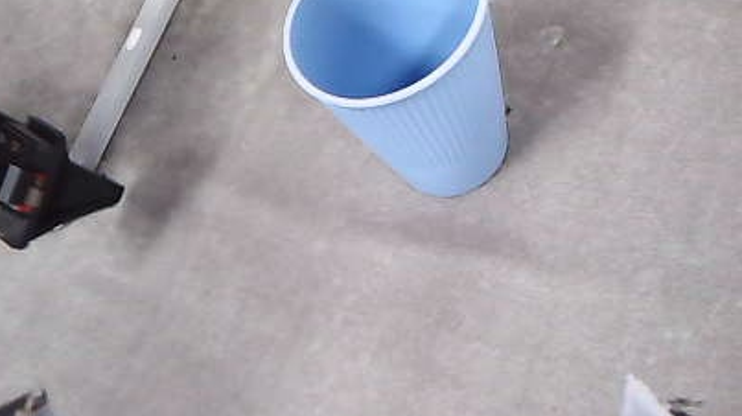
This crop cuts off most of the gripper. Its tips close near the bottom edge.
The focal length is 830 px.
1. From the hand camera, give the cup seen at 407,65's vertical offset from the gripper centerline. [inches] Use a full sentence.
Relative to where the jaws point in the wrist view, the cup seen at 407,65 is 0.5 inches up.
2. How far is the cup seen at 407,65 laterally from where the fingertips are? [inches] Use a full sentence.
The horizontal offset in the image from the tool tip to the cup seen at 407,65 is 1.2 inches right.
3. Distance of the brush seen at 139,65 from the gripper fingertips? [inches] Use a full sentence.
From the end effector fingertips to the brush seen at 139,65 it is 16.6 inches.
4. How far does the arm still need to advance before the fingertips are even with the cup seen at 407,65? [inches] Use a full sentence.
The forward distance from the fingertips along the gripper's axis to the cup seen at 407,65 is 11.4 inches.
